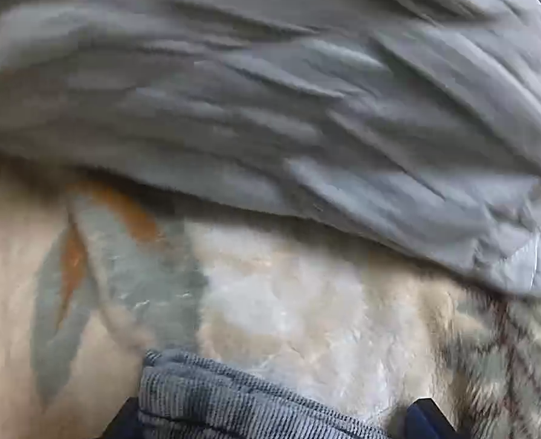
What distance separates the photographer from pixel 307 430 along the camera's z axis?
96 millimetres

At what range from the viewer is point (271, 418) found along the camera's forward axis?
0.099 metres

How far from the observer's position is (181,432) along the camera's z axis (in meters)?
0.100

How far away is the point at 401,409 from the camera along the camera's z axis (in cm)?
10.9

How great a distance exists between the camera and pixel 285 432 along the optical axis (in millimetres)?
96
